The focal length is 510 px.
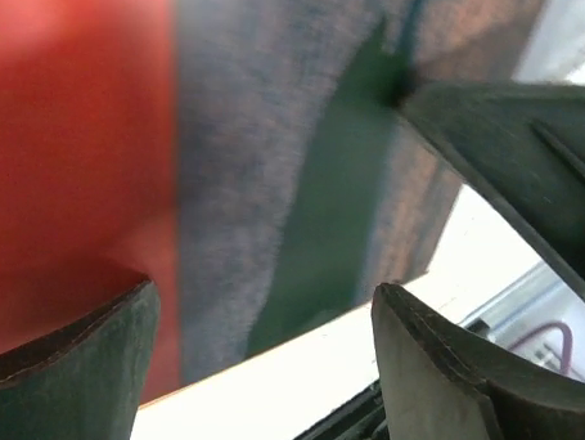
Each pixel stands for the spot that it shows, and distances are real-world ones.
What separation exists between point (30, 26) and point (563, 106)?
131mm

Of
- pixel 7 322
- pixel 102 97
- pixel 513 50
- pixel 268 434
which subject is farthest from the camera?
pixel 268 434

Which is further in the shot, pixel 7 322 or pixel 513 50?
pixel 513 50

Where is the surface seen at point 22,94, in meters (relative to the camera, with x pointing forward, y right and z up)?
(0.093, -0.050, 0.023)

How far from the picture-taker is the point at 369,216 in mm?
193

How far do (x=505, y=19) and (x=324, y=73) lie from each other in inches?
2.87

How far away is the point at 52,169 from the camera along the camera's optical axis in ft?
0.348

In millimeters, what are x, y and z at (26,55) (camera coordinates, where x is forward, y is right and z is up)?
(90, -48, 29)

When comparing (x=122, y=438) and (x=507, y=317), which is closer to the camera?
(x=122, y=438)

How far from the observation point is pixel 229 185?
0.459 feet

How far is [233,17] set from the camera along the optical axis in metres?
0.108

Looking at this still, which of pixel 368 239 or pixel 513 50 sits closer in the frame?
pixel 513 50

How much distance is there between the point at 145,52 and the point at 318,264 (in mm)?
112

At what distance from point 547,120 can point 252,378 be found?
0.160 m

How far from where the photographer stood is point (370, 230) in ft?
0.657

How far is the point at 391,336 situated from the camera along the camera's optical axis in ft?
0.391

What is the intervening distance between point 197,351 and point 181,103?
4.03 inches

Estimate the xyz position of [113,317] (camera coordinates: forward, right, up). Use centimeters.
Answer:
(11.0, -4.0, -2.2)

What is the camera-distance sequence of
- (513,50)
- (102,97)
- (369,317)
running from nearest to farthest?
(102,97) < (513,50) < (369,317)

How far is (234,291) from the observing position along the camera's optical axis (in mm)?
172

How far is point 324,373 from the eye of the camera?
276 mm

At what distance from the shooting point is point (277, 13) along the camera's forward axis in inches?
4.47

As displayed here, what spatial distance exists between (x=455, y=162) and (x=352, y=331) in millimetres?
132
